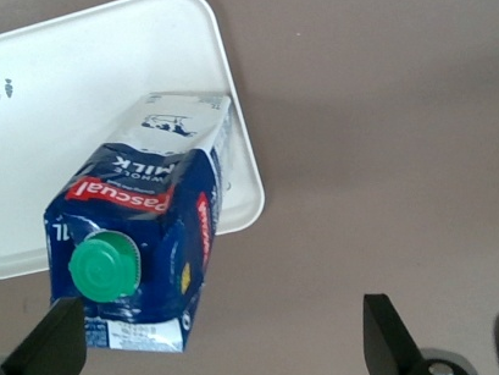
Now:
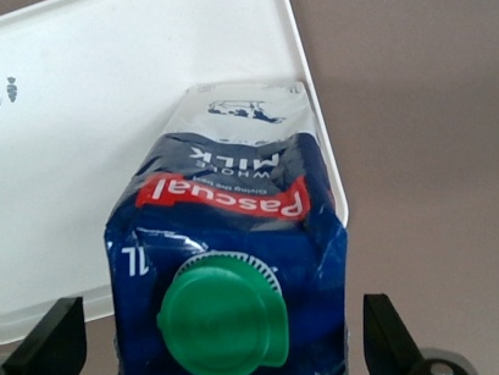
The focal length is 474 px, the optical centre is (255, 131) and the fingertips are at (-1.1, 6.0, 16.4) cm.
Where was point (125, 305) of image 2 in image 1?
[55, 257]
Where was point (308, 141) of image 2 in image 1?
[196, 155]
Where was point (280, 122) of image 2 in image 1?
[190, 136]
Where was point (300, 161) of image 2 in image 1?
[180, 173]
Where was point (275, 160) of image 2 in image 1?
[170, 169]
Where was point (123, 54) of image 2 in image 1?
[93, 66]
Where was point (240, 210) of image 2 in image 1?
[130, 205]
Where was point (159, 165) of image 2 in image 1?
[90, 169]
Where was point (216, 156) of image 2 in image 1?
[133, 163]
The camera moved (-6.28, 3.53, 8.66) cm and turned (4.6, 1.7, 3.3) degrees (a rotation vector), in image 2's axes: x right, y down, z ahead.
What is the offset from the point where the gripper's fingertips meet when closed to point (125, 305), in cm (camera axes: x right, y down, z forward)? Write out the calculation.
Same point in image 1: (55, 257)
Lens distortion: small
Corrected for the turn = (55, 257) rotated by (-4.6, -1.7, -3.3) degrees = (42, 313)
Shift in x = 42 - 125 = -83 px
Pixels from centre = 42 - 255 = -213 px
Depth = (focal length * move right - pixels from centre * move ahead) / shift = (474 * (-6.28) - (-213) * 8.66) / (-83) = (-2976.72 - (-1844.58)) / (-83) = -1132.14 / (-83) = 13.6 cm
Right of the camera = (x - centre x) * depth / focal length = (125 - 255) * 13.6 / 474 = -3.7 cm
Down from the camera = (y - centre y) * depth / focal length = (305 - 131) * 13.6 / 474 = 5.0 cm
Offset = (right, down, depth) - fingertips = (-3.7, 5.0, 13.6) - (-1.1, 6.0, 16.4) = (-2.6, -1.0, -2.8) cm
If I closed now, would that point be between the fingertips? maybe
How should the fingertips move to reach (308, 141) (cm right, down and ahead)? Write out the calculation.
Same point in image 1: (196, 155)
Lens distortion: small
Corrected for the turn = (196, 155) rotated by (-4.6, -1.7, -3.3) degrees = (184, 197)
Shift in x = 184 - 308 = -124 px
Pixels from centre = 184 - 255 = -71 px
Depth = (focal length * move right - pixels from centre * move ahead) / shift = (474 * (-6.28) - (-71) * 8.66) / (-124) = (-2976.72 - (-614.86)) / (-124) = -2361.86 / (-124) = 19.0 cm
Right of the camera = (x - centre x) * depth / focal length = (308 - 255) * 19.0 / 474 = 2.1 cm
Down from the camera = (y - centre y) * depth / focal length = (141 - 131) * 19.0 / 474 = 0.4 cm
Offset = (right, down, depth) - fingertips = (2.1, 0.4, 19.0) - (-1.1, 6.0, 16.4) = (3.2, -5.6, 2.6) cm
If I closed now, would that point be between the fingertips? no
